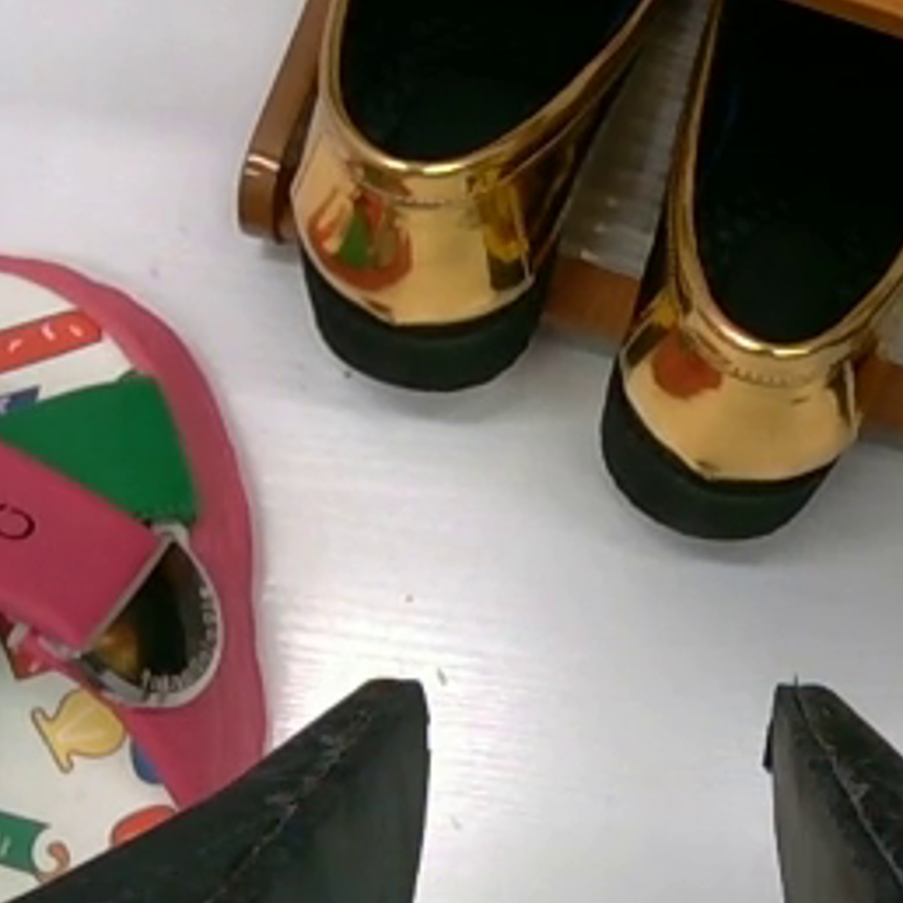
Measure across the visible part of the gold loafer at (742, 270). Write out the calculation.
Real span ~ 6.0 cm
Endpoints: (656, 243), (892, 318)
Span in the image = sqrt((892 - 656)**2 + (318 - 243)**2) = 248 px
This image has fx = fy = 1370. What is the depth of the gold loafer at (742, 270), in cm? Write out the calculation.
Distance = focal length * real span / span in the image = 1370 * 6.0 / 248 = 33.1 cm
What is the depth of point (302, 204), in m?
0.350
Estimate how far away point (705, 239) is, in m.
0.324
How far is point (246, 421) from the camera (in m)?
0.424
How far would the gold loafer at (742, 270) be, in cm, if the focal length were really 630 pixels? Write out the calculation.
Distance = focal length * real span / span in the image = 630 * 6.0 / 248 = 15.2 cm
